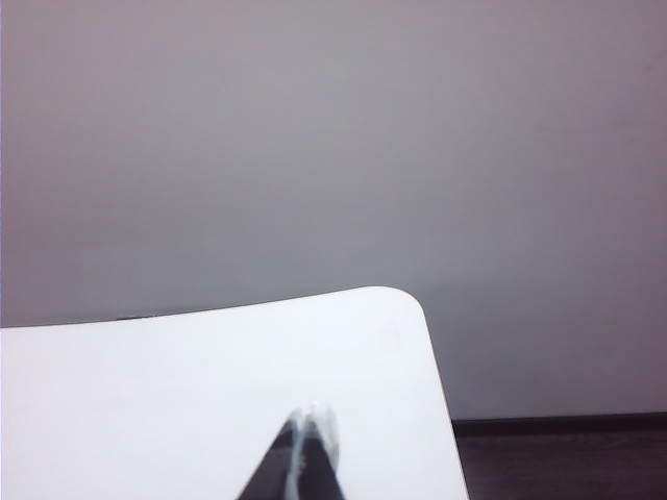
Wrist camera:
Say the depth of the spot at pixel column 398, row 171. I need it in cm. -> 76.9 cm
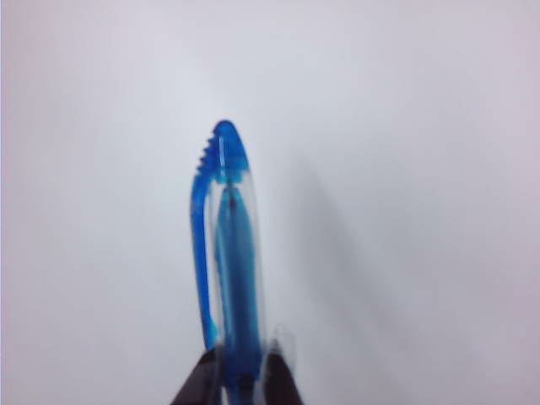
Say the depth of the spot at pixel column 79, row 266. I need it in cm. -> 19.2 cm
